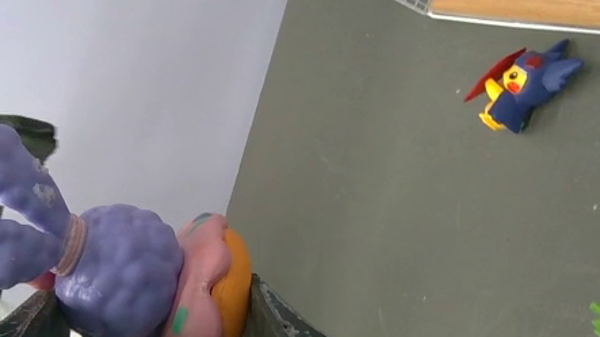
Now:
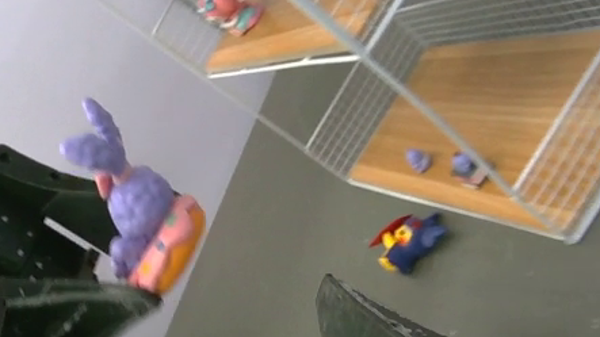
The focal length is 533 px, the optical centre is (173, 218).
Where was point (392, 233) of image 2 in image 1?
[497, 78]
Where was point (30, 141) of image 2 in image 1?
[38, 28]
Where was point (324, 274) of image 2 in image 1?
[403, 140]
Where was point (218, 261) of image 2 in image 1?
[273, 136]
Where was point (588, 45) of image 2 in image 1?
out of view
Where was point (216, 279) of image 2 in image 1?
[272, 156]
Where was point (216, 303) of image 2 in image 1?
[274, 185]
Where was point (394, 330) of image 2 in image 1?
on the gripper
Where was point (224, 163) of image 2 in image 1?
[268, 15]
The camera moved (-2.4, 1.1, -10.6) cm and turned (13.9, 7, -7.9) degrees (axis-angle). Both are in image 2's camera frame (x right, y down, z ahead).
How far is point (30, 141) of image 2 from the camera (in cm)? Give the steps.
In image 1: (38, 28)
Lens distortion: small
Without the rotation = (38, 28) rotated by (-13.9, -7, 7.9) degrees = (-5, 140)
Shift in x = -5 − 30 = -35 px
Pixels from centre = -5 − 173 = -178 px
Depth = (focal length × move right − pixels from centre × move ahead) ÷ shift = (533 × (-2.4) − (-178) × (-10.6)) ÷ (-35) = (-1279.2 − 1886.8) ÷ (-35) = -3166 ÷ (-35) = 90.5 cm
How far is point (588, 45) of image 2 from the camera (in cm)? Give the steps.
In image 1: out of view, so can't triangulate
Depth by eye ≈ 46.5 cm
